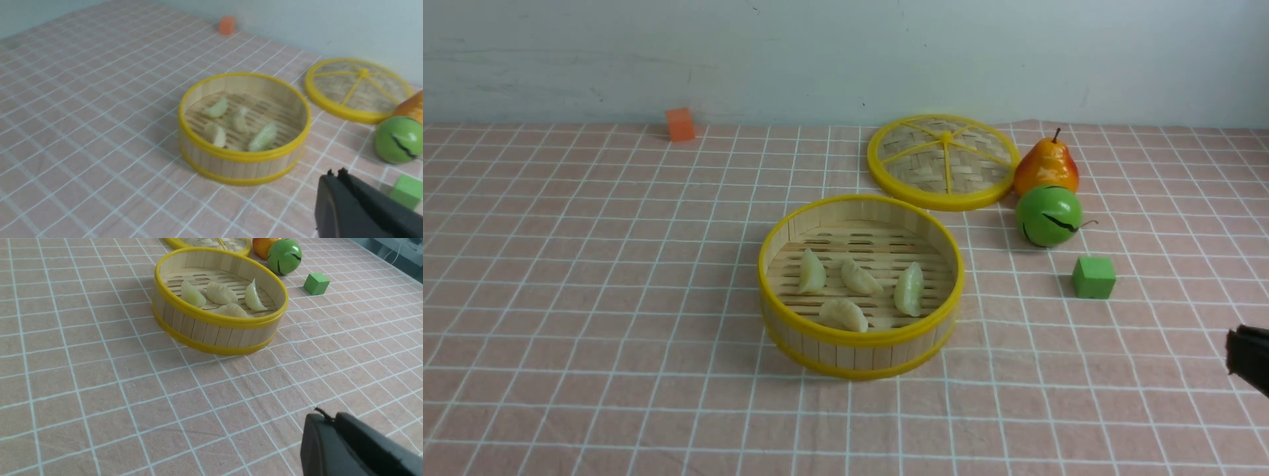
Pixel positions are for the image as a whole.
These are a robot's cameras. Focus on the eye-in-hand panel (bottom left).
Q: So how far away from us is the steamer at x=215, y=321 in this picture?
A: 42.2 cm.
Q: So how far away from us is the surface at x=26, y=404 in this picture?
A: 33.2 cm.
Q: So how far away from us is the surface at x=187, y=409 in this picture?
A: 37.9 cm.
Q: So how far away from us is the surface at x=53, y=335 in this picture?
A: 41.6 cm.
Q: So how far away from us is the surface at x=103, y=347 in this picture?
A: 42.1 cm.
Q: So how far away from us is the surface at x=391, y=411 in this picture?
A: 47.1 cm.
